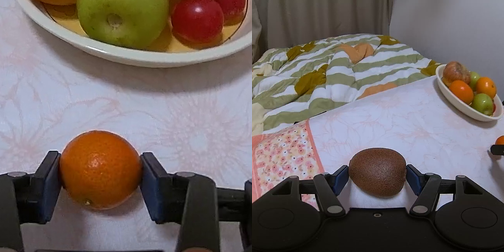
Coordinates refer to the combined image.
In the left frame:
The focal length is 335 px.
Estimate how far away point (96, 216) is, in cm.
16.0
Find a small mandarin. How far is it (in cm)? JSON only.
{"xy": [100, 175], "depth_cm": 12.4}
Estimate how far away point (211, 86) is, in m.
0.201
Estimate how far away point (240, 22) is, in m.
0.218
